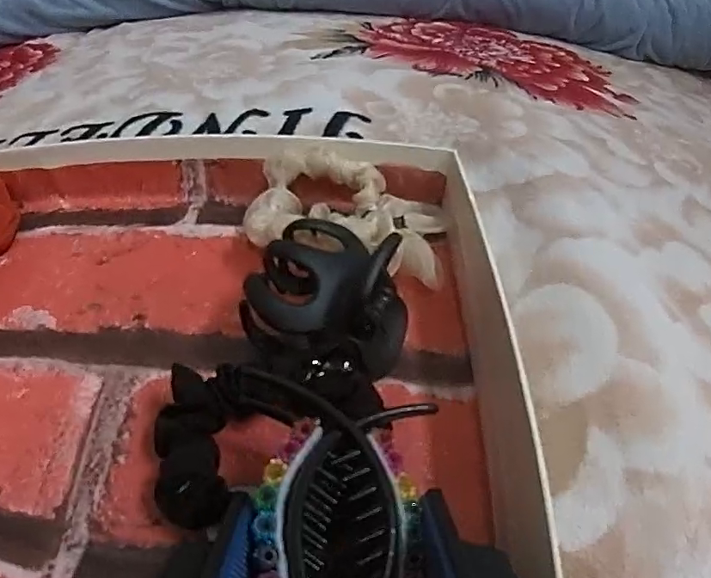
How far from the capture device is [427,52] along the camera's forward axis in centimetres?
46.2

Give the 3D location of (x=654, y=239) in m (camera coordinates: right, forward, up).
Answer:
(0.154, 0.243, 0.030)

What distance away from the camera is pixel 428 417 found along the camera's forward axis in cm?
16.3

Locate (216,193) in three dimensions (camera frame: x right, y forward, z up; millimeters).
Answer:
(-66, 246, 47)

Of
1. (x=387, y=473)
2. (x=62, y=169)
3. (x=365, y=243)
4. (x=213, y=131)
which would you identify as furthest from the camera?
(x=213, y=131)

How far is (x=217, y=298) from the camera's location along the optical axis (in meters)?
0.197

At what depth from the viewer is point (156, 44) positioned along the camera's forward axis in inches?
18.54

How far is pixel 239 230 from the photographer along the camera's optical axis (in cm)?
23.0

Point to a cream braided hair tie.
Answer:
[332,196]

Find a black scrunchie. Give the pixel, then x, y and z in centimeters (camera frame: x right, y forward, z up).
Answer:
[190, 454], at (-4.4, 13.1, -4.3)

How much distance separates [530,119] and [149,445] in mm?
303

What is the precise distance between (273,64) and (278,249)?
29.5 cm

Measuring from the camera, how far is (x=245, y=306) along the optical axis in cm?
16.6

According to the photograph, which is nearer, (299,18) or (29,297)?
(29,297)

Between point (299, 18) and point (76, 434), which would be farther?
point (299, 18)

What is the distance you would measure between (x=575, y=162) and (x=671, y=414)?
6.99 inches

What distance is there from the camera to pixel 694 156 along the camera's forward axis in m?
0.349

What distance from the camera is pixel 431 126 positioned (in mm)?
319

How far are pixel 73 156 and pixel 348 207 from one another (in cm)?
14.0
